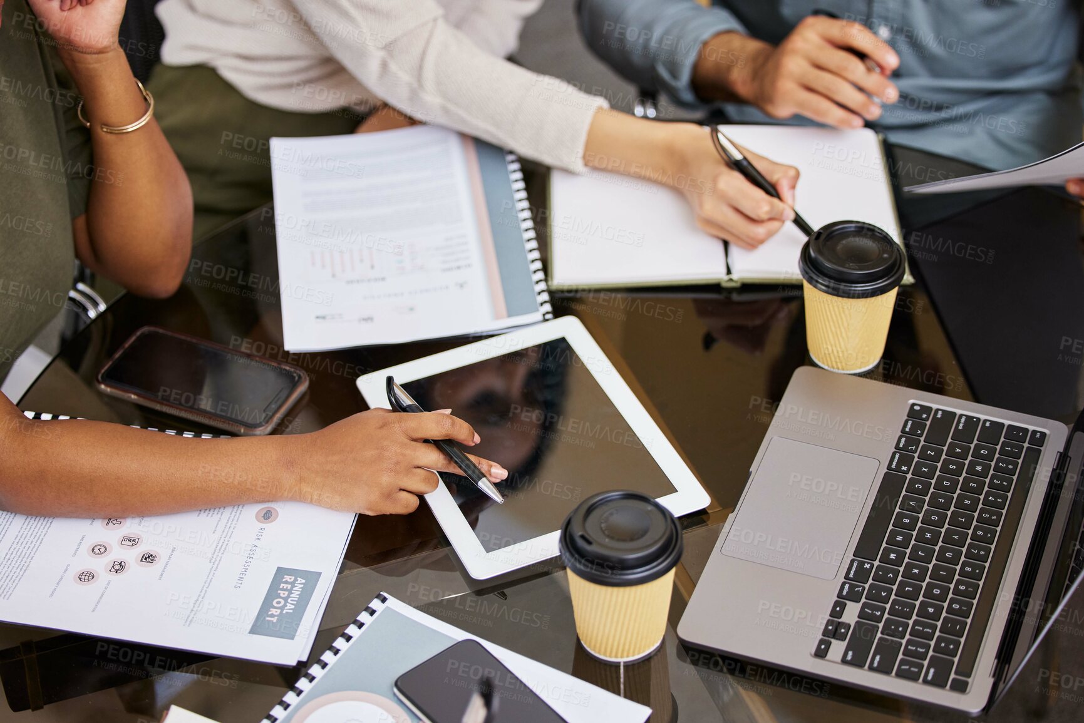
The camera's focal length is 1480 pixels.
Of the laptop keyboard near (932, 548) and the printed report page near (377, 238), the camera is farther from the printed report page.
The spot at (689, 366) has a depth from the camera of 120 centimetres.
In this image, the depth of the spot at (227, 158) is roughly 154 centimetres.
From the viewpoint of this photo, the white tablet near (536, 440) is 115 centimetres away.
The spot at (632, 264) has a depth from the camera of 127 centimetres.
The direct distance between the white tablet near (536, 440) and the laptop keyboard near (932, 548) works out to 31 centimetres.
A straight line from the printed report page near (377, 238) to the spot at (227, 158) would be 32 centimetres long.
The direct distance between the spot at (714, 146) and the spot at (689, 366) works out to 22 centimetres.
